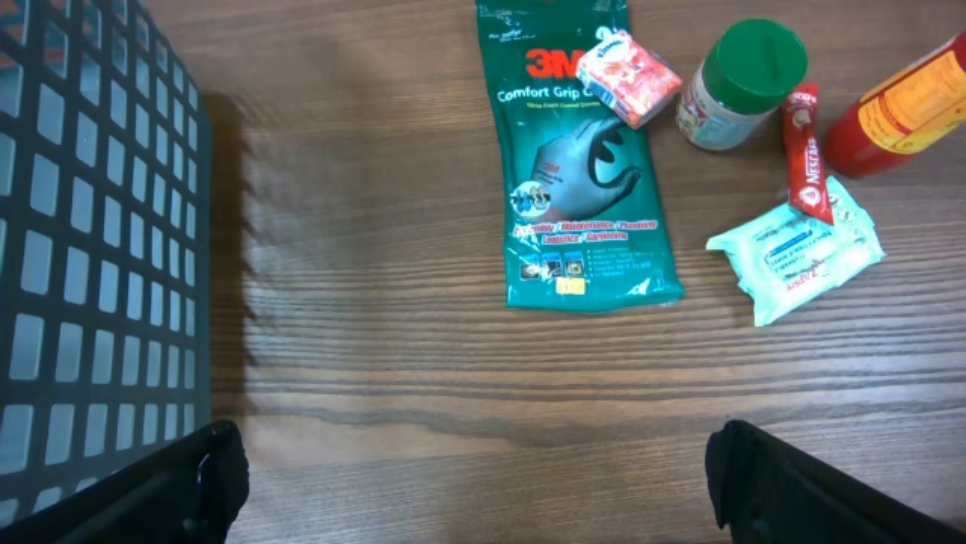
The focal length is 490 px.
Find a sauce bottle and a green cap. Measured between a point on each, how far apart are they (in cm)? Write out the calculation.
Sauce bottle: pixel (910, 111), depth ≈ 34.4 cm
Green cap: pixel (756, 62), depth ≈ 34.8 cm
Gap in the image plane ≈ 11.3 cm
Depth gap = 34.8 − 34.4 = 0.4 cm
Straight-line distance = √(gap in the image plane² + depth gap²) = √(11.3² + 0.4²) = 11.3 cm
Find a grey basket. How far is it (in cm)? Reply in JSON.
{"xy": [106, 129], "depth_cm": 26.4}
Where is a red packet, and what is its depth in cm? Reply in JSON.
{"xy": [800, 108], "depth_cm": 41.4}
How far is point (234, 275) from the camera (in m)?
0.402
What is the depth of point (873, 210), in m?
0.409
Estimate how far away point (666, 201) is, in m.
0.413
